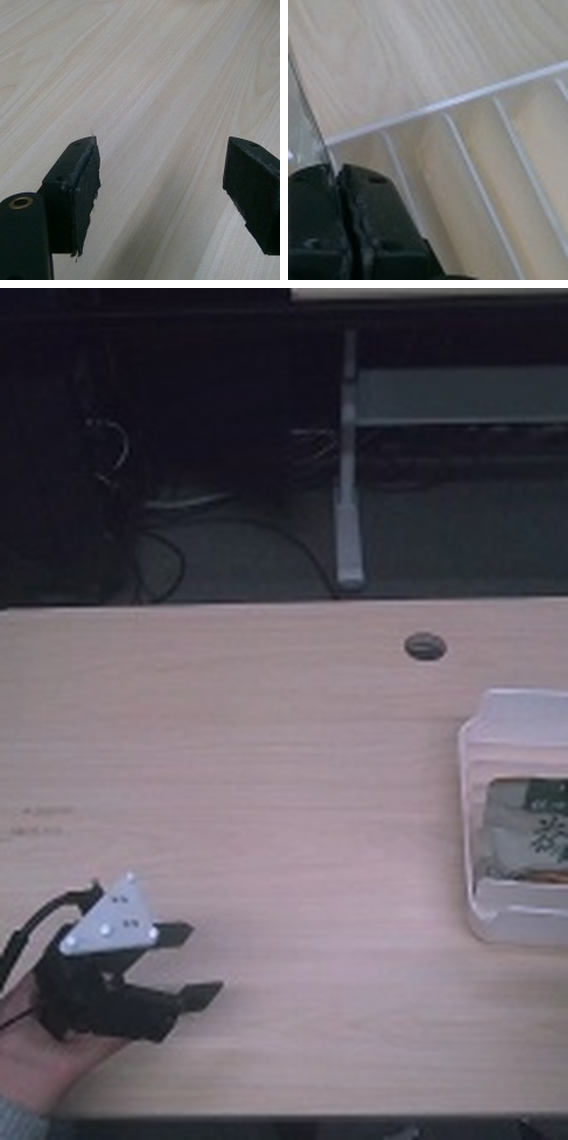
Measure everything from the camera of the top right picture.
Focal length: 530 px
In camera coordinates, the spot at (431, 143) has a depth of 278 millimeters.
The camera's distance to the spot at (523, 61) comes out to 320 millimeters.
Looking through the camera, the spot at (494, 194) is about 283 millimeters away.
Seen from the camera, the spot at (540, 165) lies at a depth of 292 millimeters.
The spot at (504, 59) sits 319 millimeters from the camera.
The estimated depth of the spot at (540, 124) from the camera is 277 millimeters.
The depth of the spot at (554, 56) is 324 millimeters.
